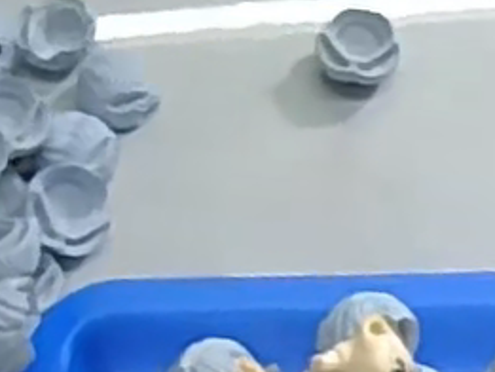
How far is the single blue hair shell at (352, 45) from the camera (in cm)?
35.6
